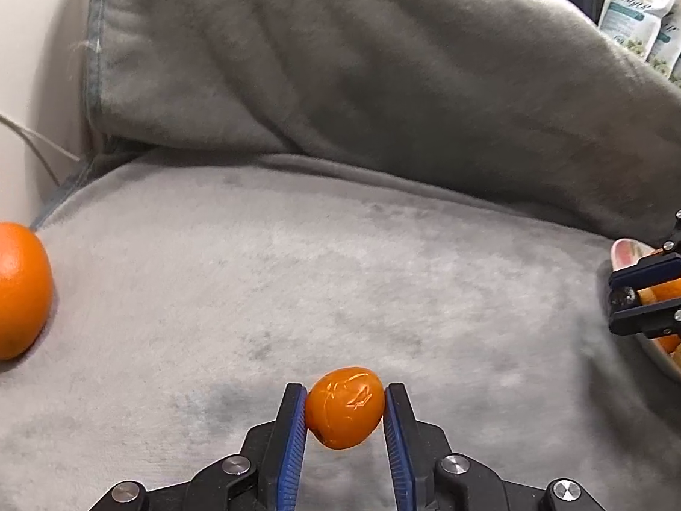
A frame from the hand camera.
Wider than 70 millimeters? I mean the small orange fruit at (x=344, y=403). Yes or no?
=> no
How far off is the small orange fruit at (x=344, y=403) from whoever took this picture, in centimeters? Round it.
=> The small orange fruit at (x=344, y=403) has a depth from the camera of 11 centimeters.
